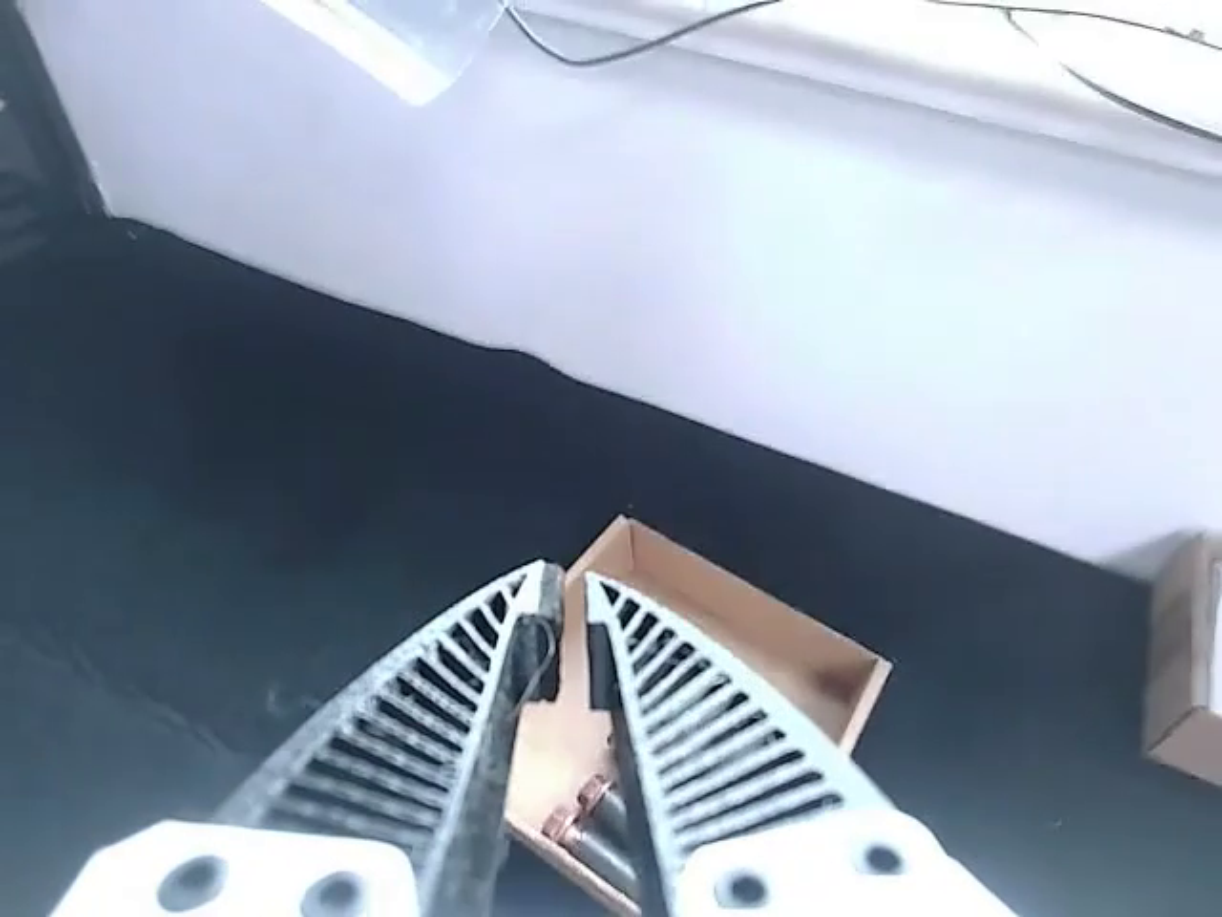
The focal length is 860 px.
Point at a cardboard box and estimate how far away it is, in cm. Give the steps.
Location: (1186, 669)
Edges: (1182, 547), (1182, 768)
Size in the image = 768 − 547 = 221 px
True size ≈ 11.4 cm
Distance = focal length × true size ÷ size in the image = 860 × 11.4 ÷ 221 = 44.4 cm
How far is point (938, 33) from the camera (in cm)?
33.7
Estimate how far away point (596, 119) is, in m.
0.446
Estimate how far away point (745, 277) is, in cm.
47.0
